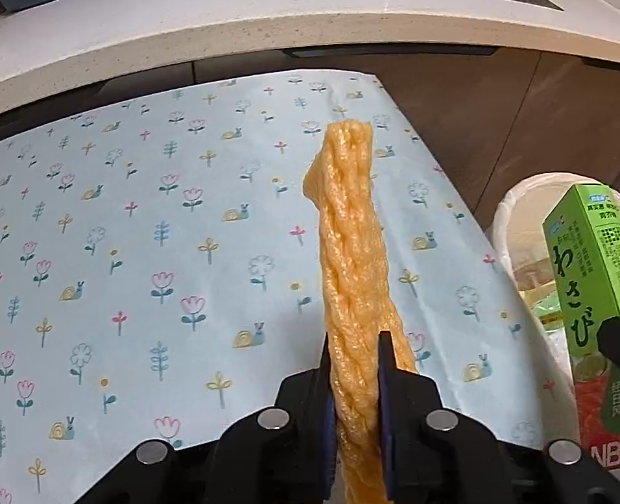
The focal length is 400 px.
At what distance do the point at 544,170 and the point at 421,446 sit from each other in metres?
0.844

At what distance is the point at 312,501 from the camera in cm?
6.9

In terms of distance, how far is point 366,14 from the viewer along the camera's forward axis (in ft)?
1.277

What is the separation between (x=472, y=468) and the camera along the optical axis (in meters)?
0.061

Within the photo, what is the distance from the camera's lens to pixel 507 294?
9.66 inches

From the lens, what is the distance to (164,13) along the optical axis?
1.278 ft

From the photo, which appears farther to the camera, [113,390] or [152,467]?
[113,390]

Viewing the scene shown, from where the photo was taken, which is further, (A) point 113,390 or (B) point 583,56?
(B) point 583,56

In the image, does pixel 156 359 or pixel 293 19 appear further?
pixel 293 19

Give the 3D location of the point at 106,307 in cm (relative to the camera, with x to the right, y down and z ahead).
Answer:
(-13.7, 3.8, 24.1)

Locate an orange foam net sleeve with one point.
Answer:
(354, 272)

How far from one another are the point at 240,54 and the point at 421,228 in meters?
0.286

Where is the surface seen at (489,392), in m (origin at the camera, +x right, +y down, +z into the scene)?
(0.102, 0.084, 0.206)

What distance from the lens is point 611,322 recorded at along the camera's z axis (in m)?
0.137

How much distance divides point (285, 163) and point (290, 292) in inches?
4.76

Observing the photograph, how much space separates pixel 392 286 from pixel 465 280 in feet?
0.169

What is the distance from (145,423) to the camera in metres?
0.198

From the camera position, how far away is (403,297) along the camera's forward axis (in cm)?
24.6
